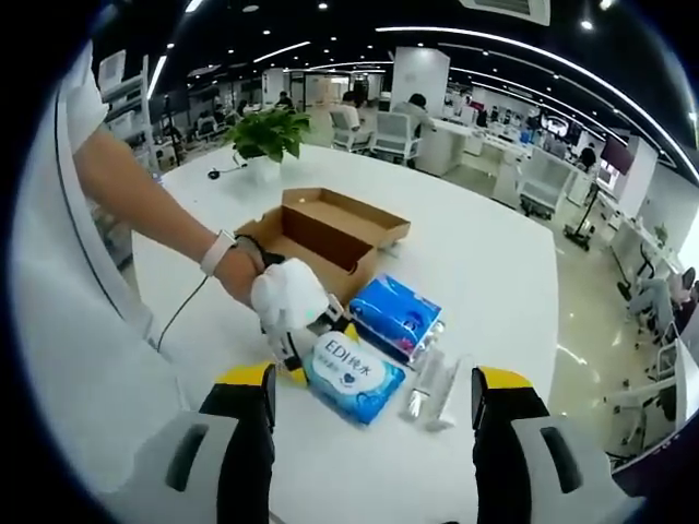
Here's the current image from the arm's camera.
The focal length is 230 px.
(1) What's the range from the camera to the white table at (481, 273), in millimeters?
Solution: Seen from the camera, the white table at (481, 273) lies at a depth of 535 millimeters.
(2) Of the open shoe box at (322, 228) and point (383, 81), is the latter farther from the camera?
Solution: Yes
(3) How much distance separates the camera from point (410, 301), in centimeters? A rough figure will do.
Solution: The estimated depth of point (410, 301) from the camera is 38 centimeters.
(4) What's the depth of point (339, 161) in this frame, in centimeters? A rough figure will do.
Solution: Point (339, 161) appears at a camera distance of 109 centimeters.
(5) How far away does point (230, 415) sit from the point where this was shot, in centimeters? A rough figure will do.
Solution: The estimated depth of point (230, 415) from the camera is 6 centimeters.
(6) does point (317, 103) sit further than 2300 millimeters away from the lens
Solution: Yes
